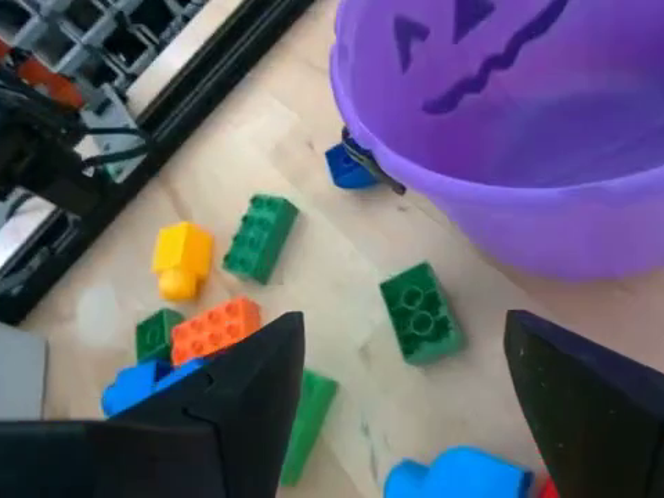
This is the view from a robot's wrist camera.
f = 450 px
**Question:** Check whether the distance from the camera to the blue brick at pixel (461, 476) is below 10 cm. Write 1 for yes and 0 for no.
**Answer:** 0

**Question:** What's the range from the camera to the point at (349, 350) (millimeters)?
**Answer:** 277 mm

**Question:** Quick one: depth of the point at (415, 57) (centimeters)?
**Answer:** 22.8 cm

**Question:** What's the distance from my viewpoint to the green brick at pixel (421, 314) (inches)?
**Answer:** 9.4 in

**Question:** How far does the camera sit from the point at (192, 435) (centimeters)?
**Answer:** 5.3 cm

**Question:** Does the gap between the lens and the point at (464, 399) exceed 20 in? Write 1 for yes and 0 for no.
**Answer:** 0

